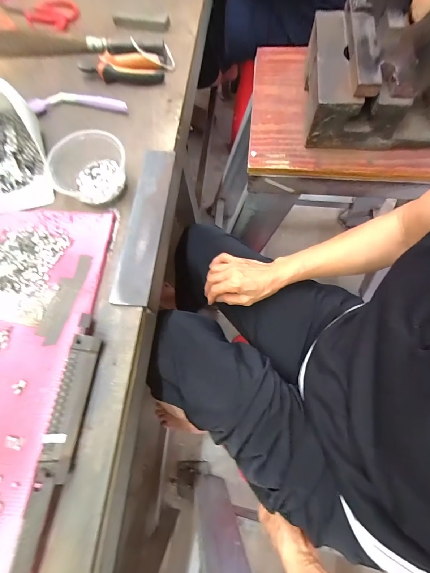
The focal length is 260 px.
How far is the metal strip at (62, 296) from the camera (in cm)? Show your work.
Opposite edges: (87, 255), (43, 346)
Actual size across the view ≈ 12.9 cm
Size in the image = √((87 - 43)² + (346 - 255)²) = 101 px
Distance = focal length × actual size / size in the image = 260 × 12.9 / 101 = 33.2 cm
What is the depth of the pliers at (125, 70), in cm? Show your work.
Opposite edges: (94, 68), (165, 70)
Actual size across the view ≈ 12.5 cm
Size in the image = √((165 - 94)² + (70 - 68)²) = 71 px
Distance = focal length × actual size / size in the image = 260 × 12.5 / 71 = 45.8 cm
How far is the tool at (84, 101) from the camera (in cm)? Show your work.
Opposite edges: (28, 103), (124, 102)
Actual size across the view ≈ 16.6 cm
Size in the image = √((124 - 28)² + (103 - 102)²) = 96 px
Distance = focal length × actual size / size in the image = 260 × 16.6 / 96 = 45.0 cm
